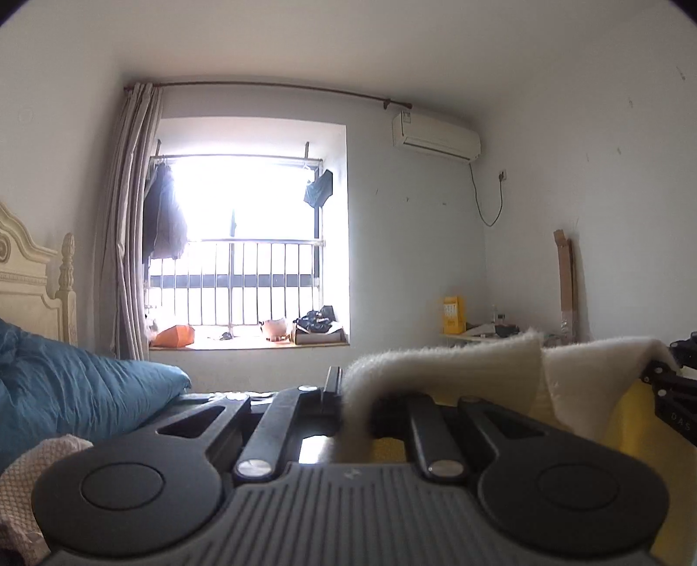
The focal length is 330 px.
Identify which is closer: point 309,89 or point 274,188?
point 309,89

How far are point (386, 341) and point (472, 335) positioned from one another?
24.43 inches

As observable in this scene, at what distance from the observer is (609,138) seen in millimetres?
1325

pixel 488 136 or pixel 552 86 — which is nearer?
pixel 552 86

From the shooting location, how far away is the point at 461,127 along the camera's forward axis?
246.6 centimetres

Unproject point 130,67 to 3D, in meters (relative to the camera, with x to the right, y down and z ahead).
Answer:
(-1.672, -1.739, 1.552)

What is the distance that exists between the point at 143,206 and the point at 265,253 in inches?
48.23

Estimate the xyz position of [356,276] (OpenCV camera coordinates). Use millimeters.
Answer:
(36, -154, 2324)

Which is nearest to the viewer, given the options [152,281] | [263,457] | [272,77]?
[263,457]

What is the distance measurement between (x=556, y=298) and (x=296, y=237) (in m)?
2.226

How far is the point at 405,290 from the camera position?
2.402m

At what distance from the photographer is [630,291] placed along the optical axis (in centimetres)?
133.1

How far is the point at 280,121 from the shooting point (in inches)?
88.05

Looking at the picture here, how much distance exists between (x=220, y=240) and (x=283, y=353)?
1207mm

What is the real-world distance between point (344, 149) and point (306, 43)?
35.59 inches

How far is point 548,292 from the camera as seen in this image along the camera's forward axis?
196.7cm

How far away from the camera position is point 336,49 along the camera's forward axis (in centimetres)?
182.7

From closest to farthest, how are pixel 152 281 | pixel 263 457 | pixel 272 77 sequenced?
pixel 263 457, pixel 272 77, pixel 152 281

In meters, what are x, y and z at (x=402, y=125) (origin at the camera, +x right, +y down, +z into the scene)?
(0.401, -1.380, 2.326)

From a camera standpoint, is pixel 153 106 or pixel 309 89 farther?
pixel 309 89

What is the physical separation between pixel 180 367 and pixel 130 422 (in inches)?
46.59

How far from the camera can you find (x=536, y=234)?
2.048m

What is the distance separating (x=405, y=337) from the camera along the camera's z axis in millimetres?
2371
